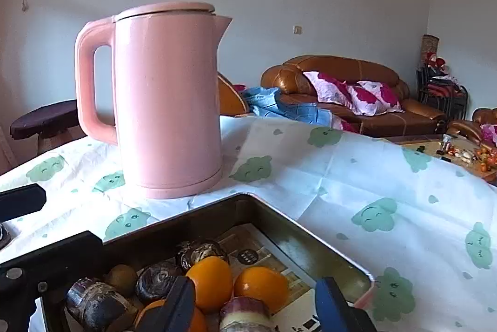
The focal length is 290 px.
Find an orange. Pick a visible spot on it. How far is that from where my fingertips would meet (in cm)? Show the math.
Where the fingertips would meet: pixel (255, 287), depth ≈ 12.9 cm
Orange: pixel (264, 284), depth ≈ 19.0 cm
Ahead = object depth - fingertip depth = 19.0 - 12.9 = 6.1 cm
Right of the fingertips ≈ 0.6 cm
Down from the fingertips ≈ 1.5 cm
Total distance = sqrt(ahead^2 + right^2 + down^2) = sqrt(6.1^2 + 0.6^2 + 1.5^2) = 6.3 cm
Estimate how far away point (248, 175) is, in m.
0.386
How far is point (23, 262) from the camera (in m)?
0.089
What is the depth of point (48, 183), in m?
0.337
